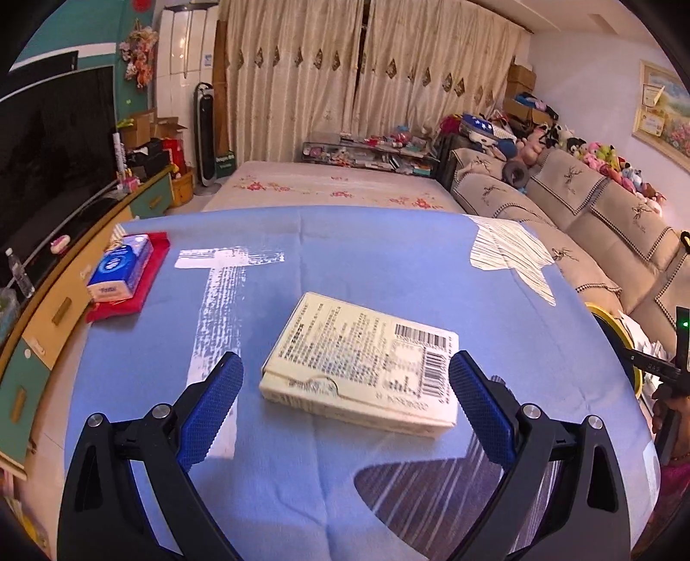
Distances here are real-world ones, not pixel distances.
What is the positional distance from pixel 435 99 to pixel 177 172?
8.234 feet

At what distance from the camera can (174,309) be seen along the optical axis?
0.664ft

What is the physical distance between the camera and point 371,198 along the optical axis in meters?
1.739

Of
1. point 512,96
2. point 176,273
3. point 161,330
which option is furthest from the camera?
point 512,96

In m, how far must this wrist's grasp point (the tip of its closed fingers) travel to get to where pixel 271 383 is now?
0.046

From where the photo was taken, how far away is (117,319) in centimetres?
17.9

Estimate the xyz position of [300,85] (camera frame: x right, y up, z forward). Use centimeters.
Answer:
(-40.4, 192.2, 200.8)

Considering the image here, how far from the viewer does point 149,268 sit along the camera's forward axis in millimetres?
227

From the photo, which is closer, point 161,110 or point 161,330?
point 161,330

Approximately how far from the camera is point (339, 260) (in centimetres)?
27.4

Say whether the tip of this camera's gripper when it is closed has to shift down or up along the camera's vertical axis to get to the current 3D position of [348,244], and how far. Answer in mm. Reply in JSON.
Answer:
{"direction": "up", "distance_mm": 80}

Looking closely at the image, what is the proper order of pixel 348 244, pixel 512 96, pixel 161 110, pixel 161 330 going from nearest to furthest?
pixel 161 330, pixel 348 244, pixel 161 110, pixel 512 96

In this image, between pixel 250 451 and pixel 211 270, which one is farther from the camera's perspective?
pixel 211 270

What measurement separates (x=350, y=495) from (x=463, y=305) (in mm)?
205

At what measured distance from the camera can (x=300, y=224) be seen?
0.978ft

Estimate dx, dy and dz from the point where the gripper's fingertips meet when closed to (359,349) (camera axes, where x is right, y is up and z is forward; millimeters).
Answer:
(10, -5, 31)

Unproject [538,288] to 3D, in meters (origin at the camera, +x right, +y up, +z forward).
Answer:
(0.272, -0.005, 0.296)

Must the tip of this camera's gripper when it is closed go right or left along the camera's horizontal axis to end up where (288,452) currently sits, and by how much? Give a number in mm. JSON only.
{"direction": "left", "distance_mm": 33}

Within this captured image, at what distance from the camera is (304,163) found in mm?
2244

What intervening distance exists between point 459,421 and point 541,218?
5.746 feet

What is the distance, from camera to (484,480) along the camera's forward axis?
0.411ft

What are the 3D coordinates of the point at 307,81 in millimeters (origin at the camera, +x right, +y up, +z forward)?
(-337, 1953, 1993)

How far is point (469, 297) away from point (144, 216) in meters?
1.831

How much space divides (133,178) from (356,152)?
191.2 cm

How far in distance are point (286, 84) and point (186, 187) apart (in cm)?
135.1

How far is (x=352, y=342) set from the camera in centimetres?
16.4

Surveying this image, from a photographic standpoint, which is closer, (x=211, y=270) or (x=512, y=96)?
(x=211, y=270)
